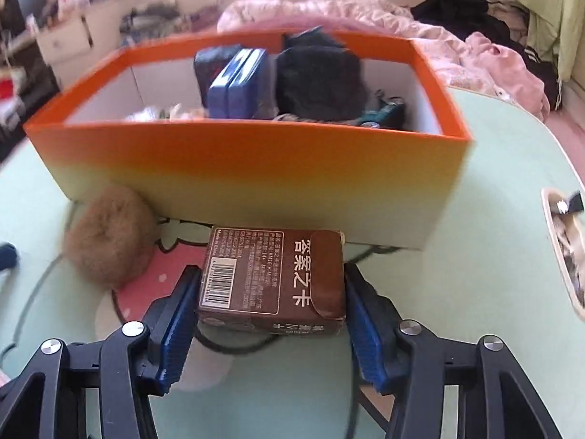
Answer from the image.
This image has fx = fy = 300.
[INFO] camera depth of the brown rectangular paper carton: 10.5 cm
[INFO] the brown rectangular paper carton span across: 5.3 cm
